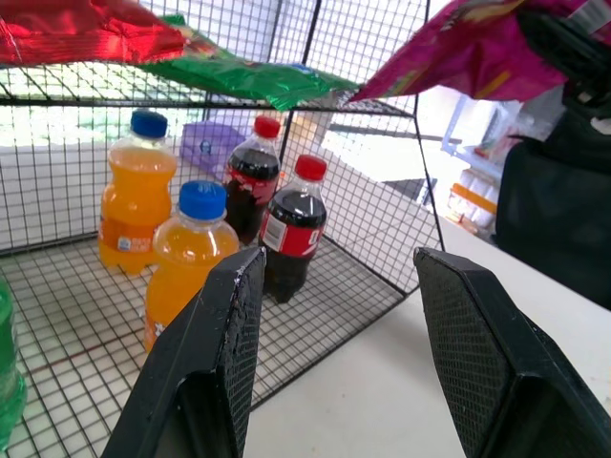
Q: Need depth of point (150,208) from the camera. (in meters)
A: 0.334
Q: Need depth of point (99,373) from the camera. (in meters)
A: 0.274
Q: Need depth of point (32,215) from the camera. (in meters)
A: 0.398
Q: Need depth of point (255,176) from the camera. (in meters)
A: 0.410
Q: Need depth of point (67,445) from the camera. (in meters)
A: 0.229
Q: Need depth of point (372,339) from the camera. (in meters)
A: 0.385
